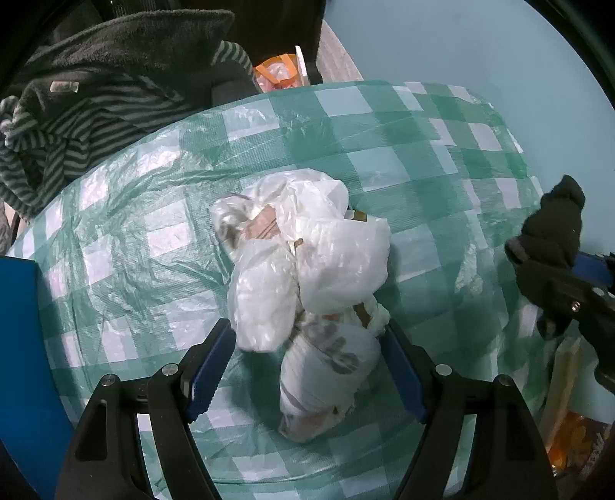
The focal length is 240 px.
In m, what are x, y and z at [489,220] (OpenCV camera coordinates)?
(0.144, -0.030, 0.143)

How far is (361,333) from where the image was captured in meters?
0.093

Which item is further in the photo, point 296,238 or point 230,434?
point 230,434

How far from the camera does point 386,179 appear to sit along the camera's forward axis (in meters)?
0.141

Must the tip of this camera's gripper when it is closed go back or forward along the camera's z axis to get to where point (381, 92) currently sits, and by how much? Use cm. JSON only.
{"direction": "forward", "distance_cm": 1.9}

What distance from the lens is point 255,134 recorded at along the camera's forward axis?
0.139 metres

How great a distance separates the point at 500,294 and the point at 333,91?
0.204 m

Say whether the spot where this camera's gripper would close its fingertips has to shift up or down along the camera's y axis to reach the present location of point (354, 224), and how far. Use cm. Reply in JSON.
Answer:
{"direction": "up", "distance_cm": 4.9}

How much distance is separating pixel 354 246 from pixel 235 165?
0.309 ft

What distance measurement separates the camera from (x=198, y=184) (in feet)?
0.436

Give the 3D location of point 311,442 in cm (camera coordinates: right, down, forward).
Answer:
(0.4, 12.0, 12.0)

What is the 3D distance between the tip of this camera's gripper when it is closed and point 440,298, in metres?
0.089

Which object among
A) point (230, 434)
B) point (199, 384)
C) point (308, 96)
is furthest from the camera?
point (308, 96)

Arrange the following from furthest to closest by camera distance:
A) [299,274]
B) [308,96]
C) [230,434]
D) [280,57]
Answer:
[280,57]
[308,96]
[230,434]
[299,274]

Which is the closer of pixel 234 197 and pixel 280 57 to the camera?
pixel 234 197

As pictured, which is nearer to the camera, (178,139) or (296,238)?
(296,238)

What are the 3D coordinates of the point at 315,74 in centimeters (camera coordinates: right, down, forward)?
(3.9, -74.9, 73.9)

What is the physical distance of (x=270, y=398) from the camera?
0.122 metres

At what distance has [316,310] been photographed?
0.090m

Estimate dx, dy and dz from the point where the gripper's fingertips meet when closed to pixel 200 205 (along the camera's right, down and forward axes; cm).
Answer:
(-6.4, -6.7, 0.1)

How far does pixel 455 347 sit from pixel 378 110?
0.181 meters

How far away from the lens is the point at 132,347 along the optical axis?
118mm

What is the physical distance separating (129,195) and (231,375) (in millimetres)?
140

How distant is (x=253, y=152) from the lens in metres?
0.137

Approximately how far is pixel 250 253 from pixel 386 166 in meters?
0.107

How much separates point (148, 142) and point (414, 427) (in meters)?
0.288

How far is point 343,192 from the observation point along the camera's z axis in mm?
103
